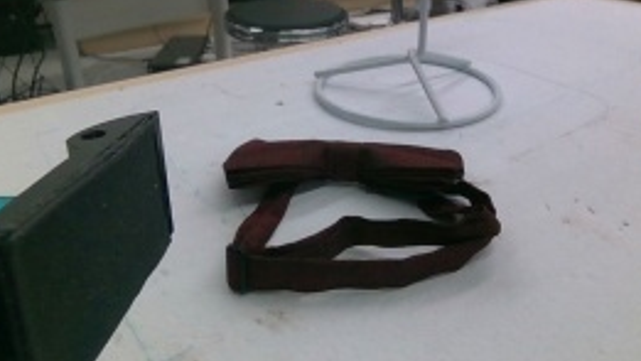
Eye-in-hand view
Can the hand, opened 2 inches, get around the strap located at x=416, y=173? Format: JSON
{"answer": false}
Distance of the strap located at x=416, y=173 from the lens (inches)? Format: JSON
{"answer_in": 9.9}
